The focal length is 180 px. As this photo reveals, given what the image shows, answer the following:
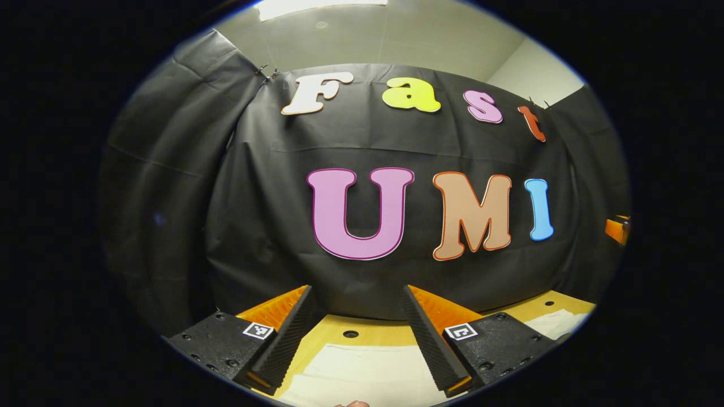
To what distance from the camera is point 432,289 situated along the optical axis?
1.500 feet

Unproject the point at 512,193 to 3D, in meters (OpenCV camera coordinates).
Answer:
(0.502, -0.054, 0.450)

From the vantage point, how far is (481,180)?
1.532 ft

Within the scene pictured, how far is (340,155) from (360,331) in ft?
2.225

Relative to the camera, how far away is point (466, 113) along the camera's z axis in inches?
20.25

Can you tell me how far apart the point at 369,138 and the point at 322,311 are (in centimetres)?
66.1

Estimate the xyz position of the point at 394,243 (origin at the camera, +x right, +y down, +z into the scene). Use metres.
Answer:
(0.089, 0.113, 0.482)

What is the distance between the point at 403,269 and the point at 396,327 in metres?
0.300

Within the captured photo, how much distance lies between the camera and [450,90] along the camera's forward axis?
1.749 ft

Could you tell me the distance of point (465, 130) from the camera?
50.5cm

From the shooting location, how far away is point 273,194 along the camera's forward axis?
20.14 inches

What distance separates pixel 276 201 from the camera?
510 millimetres

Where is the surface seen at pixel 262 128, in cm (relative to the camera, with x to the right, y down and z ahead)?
(-36.6, -32.8, 53.3)

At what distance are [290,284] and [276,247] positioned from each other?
141mm

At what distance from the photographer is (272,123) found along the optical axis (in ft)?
1.758

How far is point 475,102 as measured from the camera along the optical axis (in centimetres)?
52.3

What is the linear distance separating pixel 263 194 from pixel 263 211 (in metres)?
0.063

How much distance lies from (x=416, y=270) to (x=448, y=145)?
0.444m
